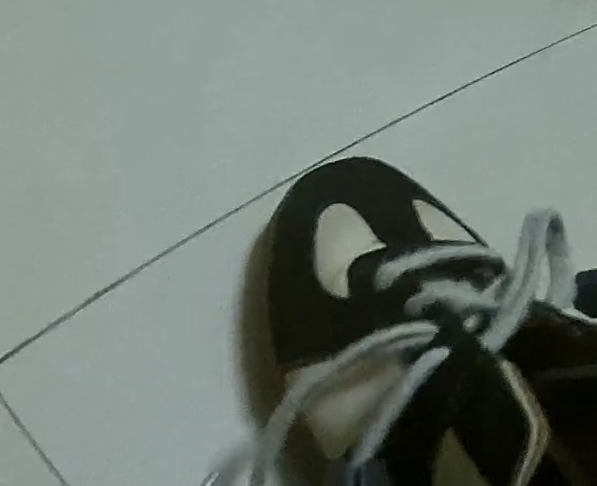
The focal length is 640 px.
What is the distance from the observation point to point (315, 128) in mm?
332

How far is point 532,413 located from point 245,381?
0.120m

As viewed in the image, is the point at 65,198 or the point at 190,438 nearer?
the point at 190,438

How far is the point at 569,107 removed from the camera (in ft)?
1.370

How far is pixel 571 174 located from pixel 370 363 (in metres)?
0.249

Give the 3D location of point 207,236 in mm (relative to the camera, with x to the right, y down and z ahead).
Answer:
(-39, -3, 273)

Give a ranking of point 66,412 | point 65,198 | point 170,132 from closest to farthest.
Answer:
point 66,412, point 65,198, point 170,132

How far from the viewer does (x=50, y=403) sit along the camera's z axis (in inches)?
8.30

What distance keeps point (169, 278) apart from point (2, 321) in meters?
0.070

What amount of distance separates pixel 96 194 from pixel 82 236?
2.4cm

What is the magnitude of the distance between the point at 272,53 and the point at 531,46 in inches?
8.74

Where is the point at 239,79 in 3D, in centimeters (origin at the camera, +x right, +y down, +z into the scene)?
(-3.3, -9.1, 34.5)

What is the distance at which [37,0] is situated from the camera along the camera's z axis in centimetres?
35.9

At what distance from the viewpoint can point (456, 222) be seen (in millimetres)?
245

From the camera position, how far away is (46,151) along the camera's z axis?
283 mm

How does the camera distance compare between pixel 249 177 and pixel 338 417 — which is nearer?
pixel 338 417

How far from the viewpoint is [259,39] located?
1.227 ft

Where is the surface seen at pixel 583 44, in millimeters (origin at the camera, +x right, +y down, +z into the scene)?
(242, -179, 494)

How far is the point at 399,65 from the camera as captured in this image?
390 mm

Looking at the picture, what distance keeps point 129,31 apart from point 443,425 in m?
0.296

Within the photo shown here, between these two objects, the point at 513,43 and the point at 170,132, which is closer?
the point at 170,132

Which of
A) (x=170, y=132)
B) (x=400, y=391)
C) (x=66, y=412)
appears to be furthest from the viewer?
(x=170, y=132)

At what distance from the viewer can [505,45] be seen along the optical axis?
447 millimetres
